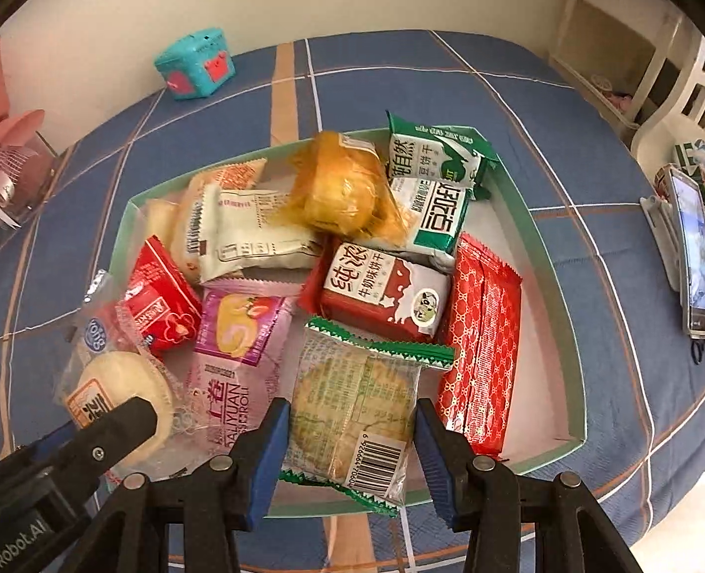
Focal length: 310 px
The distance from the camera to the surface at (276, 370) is 6.0in.
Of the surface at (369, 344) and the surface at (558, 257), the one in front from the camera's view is the surface at (369, 344).
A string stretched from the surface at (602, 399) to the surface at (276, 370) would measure 8.5in.
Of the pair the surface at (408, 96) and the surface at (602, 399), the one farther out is the surface at (408, 96).
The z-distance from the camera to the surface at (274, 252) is 6.5in.
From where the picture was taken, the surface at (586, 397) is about 5.9in away.
